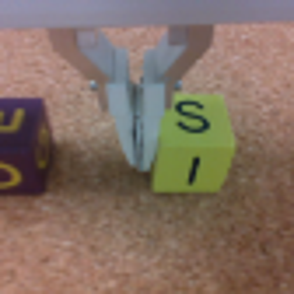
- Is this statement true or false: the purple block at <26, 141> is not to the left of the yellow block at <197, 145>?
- false
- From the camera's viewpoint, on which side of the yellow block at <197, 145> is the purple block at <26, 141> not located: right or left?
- right
